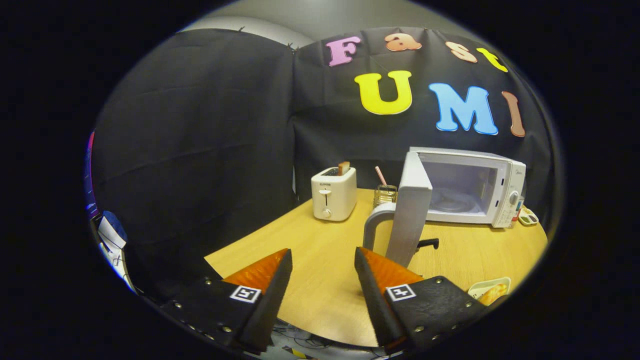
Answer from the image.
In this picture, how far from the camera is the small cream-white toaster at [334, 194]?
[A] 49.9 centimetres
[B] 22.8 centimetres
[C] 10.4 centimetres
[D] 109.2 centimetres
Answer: [A] 49.9 centimetres
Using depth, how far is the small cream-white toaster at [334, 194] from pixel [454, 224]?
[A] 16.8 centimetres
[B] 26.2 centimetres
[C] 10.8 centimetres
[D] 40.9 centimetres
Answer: [D] 40.9 centimetres
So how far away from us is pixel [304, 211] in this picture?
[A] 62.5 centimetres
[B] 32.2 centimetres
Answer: [A] 62.5 centimetres
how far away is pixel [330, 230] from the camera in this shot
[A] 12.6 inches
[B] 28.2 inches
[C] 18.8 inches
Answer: [C] 18.8 inches
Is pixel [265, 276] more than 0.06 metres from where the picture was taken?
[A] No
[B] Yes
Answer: [B] Yes
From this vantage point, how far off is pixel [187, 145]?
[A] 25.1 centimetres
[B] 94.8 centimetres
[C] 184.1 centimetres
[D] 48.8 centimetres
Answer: [D] 48.8 centimetres
